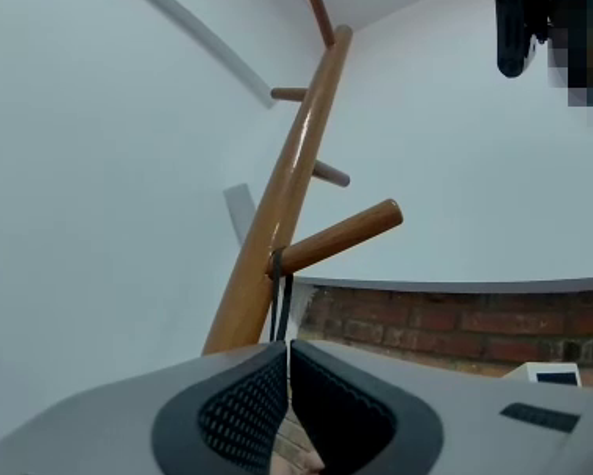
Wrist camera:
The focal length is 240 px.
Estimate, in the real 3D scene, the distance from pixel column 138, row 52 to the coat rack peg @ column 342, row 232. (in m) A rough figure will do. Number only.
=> 0.90
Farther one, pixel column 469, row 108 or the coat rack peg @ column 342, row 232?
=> pixel column 469, row 108
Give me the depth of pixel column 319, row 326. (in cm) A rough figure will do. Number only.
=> 71
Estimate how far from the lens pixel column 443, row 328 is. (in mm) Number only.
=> 489
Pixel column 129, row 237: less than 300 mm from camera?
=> No.
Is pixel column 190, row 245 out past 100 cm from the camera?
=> No.
